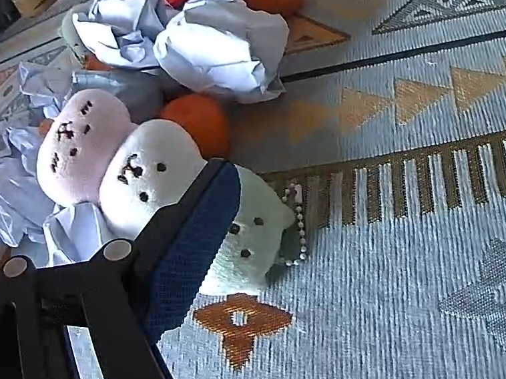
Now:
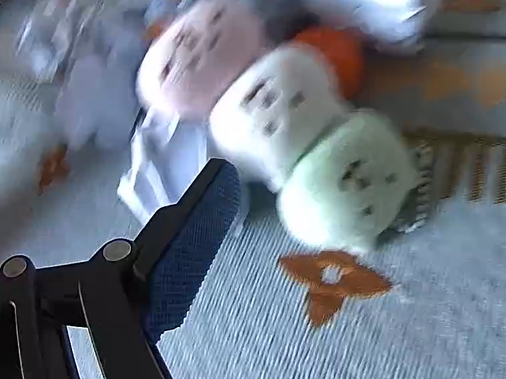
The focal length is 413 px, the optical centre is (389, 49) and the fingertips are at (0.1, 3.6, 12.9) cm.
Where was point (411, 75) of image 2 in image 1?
[274, 119]
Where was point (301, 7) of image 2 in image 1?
[167, 76]
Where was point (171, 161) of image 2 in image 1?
[76, 239]
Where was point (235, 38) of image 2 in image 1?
[105, 121]
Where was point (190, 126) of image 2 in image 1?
[87, 207]
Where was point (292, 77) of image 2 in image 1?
[152, 149]
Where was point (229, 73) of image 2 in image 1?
[105, 154]
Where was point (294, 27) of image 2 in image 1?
[167, 96]
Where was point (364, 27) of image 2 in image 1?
[221, 83]
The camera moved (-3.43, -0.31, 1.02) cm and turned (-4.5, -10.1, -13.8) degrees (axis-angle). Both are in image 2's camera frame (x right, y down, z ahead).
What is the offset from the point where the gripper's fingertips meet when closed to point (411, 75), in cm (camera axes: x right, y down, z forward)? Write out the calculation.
Match in image 1: (274, 119)
Lens distortion: small
Corrected for the turn = (274, 119) rotated by (4.5, 10.1, 13.8) degrees = (341, 65)
Shift in x = 341 - 411 = -70 px
Pixels from centre = 341 - 389 = -48 px
Depth = (focal length * move right - pixels from centre * move ahead) / shift = (413 * (-3.43) - (-48) * 1.02) / (-70) = (-1416.59 - (-48.96)) / (-70) = -1367.63 / (-70) = 19.5 cm
Right of the camera = (x - centre x) * depth / focal length = (411 - 389) * 19.5 / 413 = 1.0 cm
Down from the camera = (y - centre y) * depth / focal length = (75 - 49) * 19.5 / 413 = 1.2 cm
Offset = (right, down, depth) - fingertips = (1.0, 1.2, 19.5) - (0.1, 3.6, 12.9) = (0.9, -2.4, 6.6) cm
Between the fingers? no
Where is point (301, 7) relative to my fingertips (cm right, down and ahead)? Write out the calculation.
Match in image 1: (167, 76)
Lens distortion: too large to triangulate
Estimated depth: about 18.8 cm
Right of the camera = (x - centre x) * depth / focal length = (301 - 389) * 18.8 / 413 = -4.0 cm
Down from the camera = (y - centre y) * depth / focal length = (7 - 49) * 18.8 / 413 = -1.9 cm
Offset = (right, down, depth) - fingertips = (-4.0, -1.9, 18.8) - (0.1, 3.6, 12.9) = (-4.1, -5.5, 5.9) cm
Between the fingers? no
